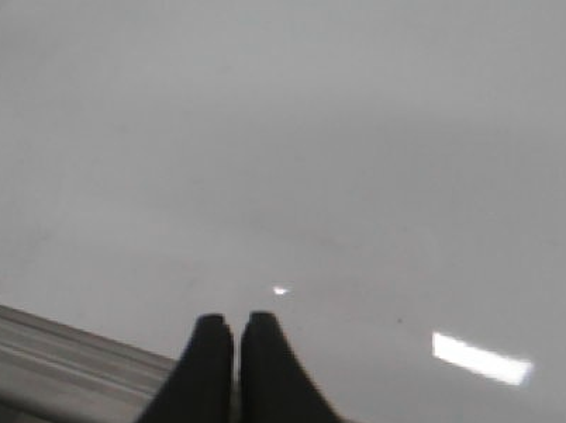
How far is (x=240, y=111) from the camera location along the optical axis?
162 mm

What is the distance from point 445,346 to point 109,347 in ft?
0.25

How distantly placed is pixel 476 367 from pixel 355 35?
0.256 feet

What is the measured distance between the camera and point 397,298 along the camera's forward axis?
156 mm

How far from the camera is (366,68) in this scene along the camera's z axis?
15.9cm

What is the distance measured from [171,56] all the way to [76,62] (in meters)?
0.02

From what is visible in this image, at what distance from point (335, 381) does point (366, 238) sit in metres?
0.03

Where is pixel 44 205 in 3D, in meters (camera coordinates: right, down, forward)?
(-0.059, -0.001, 0.168)

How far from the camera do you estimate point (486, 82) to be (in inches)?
6.10

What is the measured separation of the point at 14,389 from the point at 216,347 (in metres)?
0.09

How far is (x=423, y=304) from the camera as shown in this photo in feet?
0.51

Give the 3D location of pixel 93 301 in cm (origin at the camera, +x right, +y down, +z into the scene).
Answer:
(-4.5, 2.1, 16.4)

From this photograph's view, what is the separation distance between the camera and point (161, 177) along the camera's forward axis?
0.16m

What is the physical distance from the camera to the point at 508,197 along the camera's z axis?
15.3 centimetres

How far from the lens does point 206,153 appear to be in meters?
0.16

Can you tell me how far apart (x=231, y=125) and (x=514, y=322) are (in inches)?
3.00

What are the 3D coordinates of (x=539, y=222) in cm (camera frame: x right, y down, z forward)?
(5.5, 0.2, 15.2)

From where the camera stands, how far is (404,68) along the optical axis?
0.16 metres
